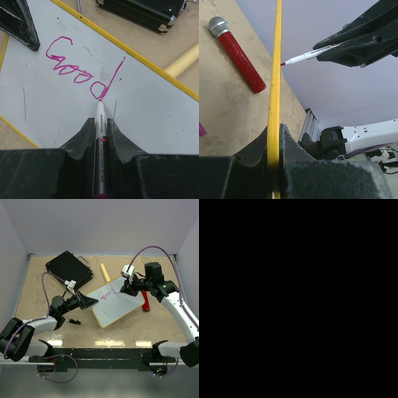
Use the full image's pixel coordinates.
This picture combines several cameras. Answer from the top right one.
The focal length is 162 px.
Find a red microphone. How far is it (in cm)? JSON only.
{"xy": [241, 62], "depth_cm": 44.6}
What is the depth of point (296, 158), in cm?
7.4
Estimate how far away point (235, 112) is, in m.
0.380
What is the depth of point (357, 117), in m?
0.769
